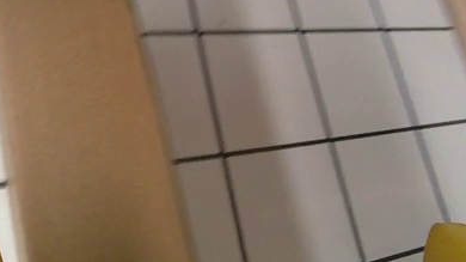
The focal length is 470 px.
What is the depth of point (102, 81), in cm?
16.5
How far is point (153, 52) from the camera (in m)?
0.358
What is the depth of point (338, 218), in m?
0.368
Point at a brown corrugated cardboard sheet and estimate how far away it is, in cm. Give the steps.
Location: (106, 259)
Edges: (5, 153), (161, 130)
Size in the image = √((161 - 5)² + (153 - 130)²) = 158 px
Physical size ≈ 5.1 cm
Depth = focal length · physical size / size in the image = 470 · 5.1 / 158 = 15.2 cm
